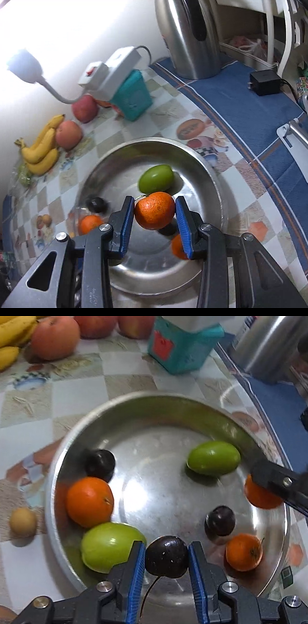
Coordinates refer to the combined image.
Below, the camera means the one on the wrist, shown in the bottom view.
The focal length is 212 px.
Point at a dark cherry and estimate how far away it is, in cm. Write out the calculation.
Location: (166, 557)
Endpoints: (166, 535), (166, 577)
Size in the image = 577 − 535 = 42 px
Real size ≈ 2.4 cm
Depth = focal length × real size ÷ size in the image = 212 × 2.4 ÷ 42 = 12.1 cm
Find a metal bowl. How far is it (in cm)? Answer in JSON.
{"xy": [233, 428], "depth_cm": 22.8}
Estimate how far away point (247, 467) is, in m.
0.233
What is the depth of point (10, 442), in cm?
17.5
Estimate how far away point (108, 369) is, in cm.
24.4
